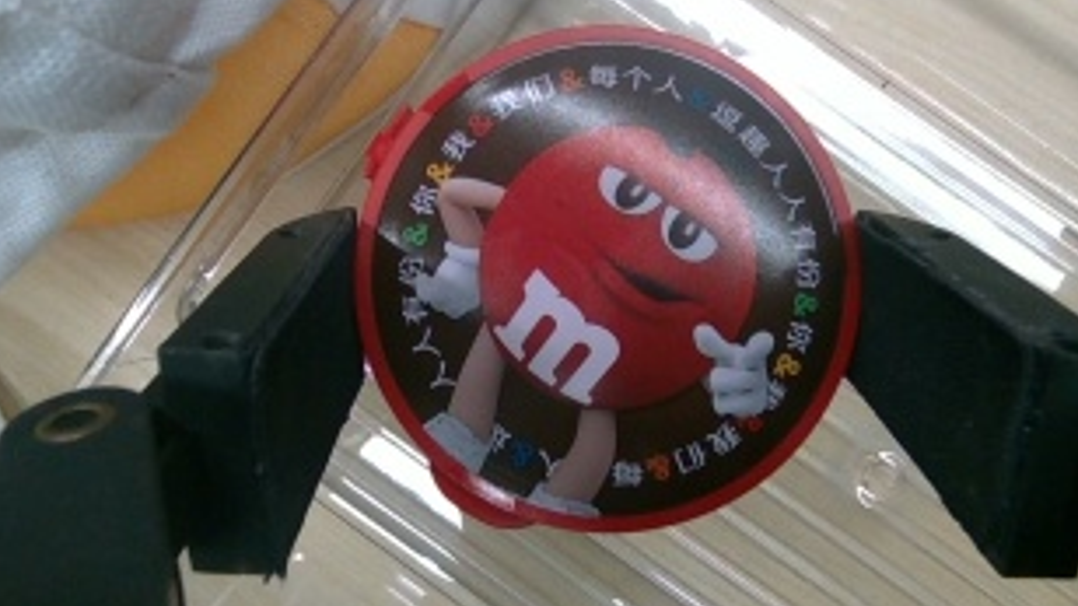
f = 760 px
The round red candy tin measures 0.052 metres across.
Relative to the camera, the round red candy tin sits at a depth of 0.077 metres.
